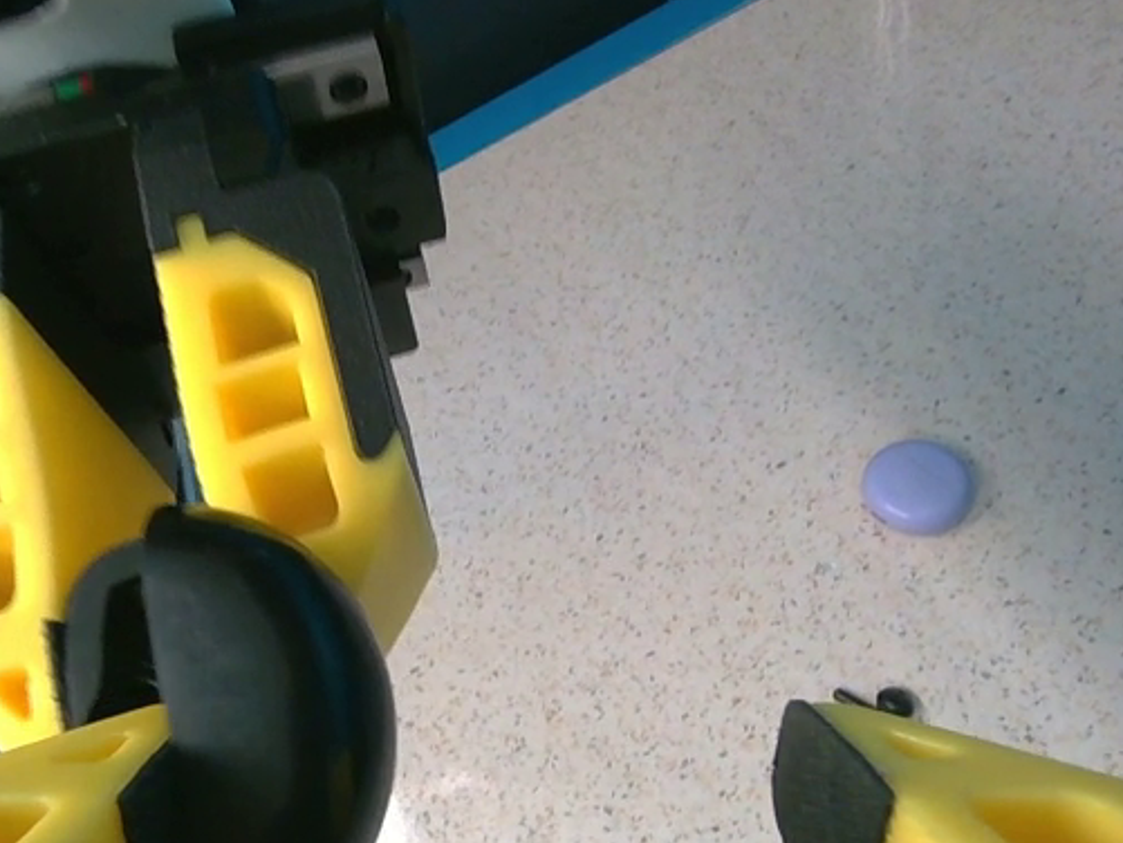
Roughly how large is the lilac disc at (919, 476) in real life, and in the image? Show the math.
Physical size ≈ 4.7 cm
Edges: (919, 440), (919, 534)
Apparent size = 534 − 440 = 94 px
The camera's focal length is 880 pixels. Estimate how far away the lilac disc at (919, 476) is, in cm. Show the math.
Depth = focal length × physical size / apparent size = 880 × 4.7 / 94 = 44.0 cm
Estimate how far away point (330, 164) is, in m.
0.14
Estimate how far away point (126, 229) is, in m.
0.14
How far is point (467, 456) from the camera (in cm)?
55.1
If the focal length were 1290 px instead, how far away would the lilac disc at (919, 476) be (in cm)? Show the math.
Depth = focal length × physical size / apparent size = 1290 × 4.7 / 94 = 64.5 cm
